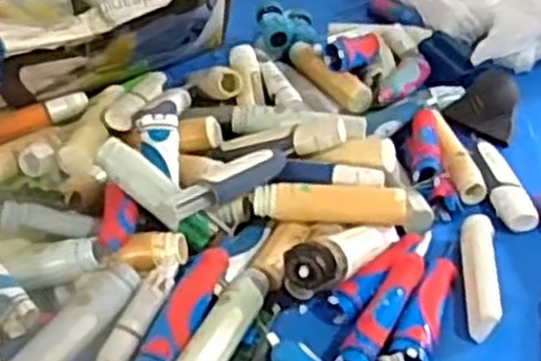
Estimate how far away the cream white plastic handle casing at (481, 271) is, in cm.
74.6
